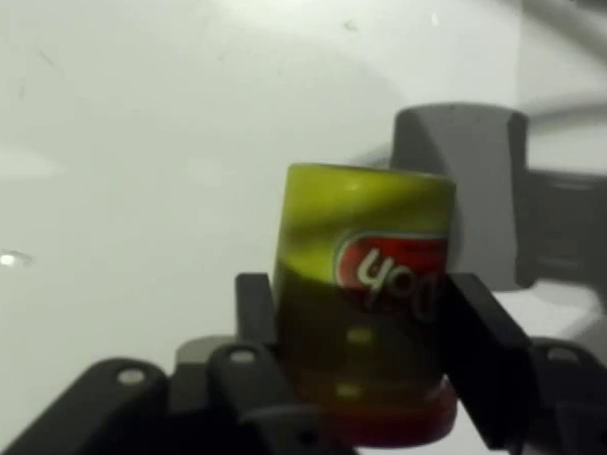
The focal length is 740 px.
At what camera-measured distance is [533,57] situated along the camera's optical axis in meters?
0.232

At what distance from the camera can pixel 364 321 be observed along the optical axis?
0.169 meters

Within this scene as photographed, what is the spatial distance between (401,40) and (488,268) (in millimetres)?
83

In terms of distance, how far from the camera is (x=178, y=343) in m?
0.302

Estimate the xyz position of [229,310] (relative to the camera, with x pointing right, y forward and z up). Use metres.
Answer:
(-0.029, 0.290, -0.033)

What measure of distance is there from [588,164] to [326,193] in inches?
4.30

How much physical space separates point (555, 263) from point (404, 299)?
105mm

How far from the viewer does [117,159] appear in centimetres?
27.5

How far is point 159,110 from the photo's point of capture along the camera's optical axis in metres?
0.263

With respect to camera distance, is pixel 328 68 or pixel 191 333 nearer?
pixel 328 68

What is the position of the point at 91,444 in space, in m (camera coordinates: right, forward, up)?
(-0.029, 0.100, -0.030)

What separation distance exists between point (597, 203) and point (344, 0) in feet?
0.335

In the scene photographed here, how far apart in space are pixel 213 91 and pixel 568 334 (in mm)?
148

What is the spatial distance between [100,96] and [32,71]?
0.029 m

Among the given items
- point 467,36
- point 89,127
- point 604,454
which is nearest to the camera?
point 604,454

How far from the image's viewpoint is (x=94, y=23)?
0.256m

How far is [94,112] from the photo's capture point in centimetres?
26.9

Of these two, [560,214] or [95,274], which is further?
[95,274]

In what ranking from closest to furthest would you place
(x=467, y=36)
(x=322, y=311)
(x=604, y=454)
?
(x=604, y=454)
(x=322, y=311)
(x=467, y=36)

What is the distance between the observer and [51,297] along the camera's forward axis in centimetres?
30.8

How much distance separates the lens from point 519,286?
0.859 ft

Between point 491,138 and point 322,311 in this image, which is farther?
point 491,138

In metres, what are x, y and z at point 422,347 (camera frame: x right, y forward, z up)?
(0.026, 0.173, -0.027)
